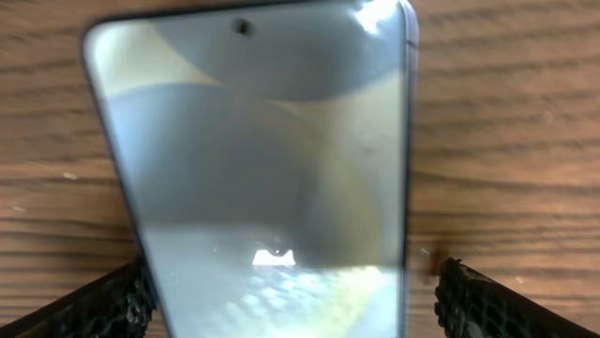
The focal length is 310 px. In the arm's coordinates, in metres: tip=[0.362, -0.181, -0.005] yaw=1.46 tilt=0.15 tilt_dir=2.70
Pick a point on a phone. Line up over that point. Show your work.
Phone: pixel (253, 94)
Spot straight below the gripper: (297, 277)
Offset right in the image ≈ -0.011 m
Offset up in the image ≈ 0.056 m
Image right, in the arm's axes = (cos(yaw), sin(yaw)) = (cos(1.46), sin(1.46)) = (0.111, 0.994)
Image up, in the arm's axes = (-sin(yaw), cos(yaw)) = (-0.994, 0.111)
Move = offset right · image right + offset up · image up = -0.011 · (0.111, 0.994) + 0.056 · (-0.994, 0.111) = (-0.057, -0.005) m
New position = tip + move = (0.362, -0.181) + (-0.057, -0.005) = (0.305, -0.186) m
Distance to move = √((-0.057)² + (-0.005)²) = 0.057 m
Lined up before the move (within 0.02 m)? 0.057 ≥ 0.02, so no
